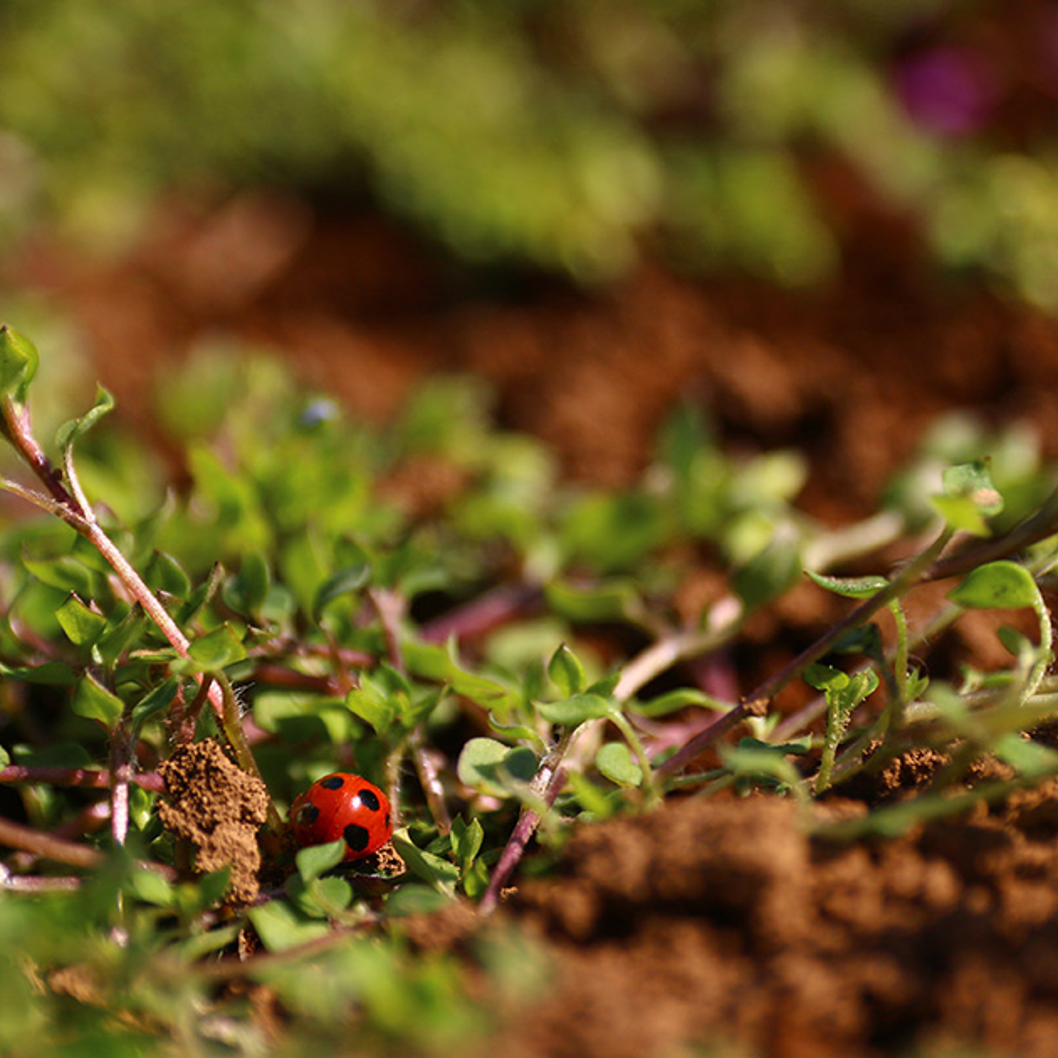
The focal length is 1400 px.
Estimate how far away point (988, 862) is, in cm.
9.0
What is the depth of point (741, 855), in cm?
8.6
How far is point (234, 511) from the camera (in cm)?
12.5
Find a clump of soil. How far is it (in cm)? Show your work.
Pixel: (215, 815)
Endpoints: (187, 744), (247, 900)
Size in pixels = √((247 - 187)² + (900 - 744)²) = 167 px
Actual size ≈ 1.2 cm
Depth = focal length · actual size / size in pixels = 1400 · 1.2 / 167 = 10.1 cm
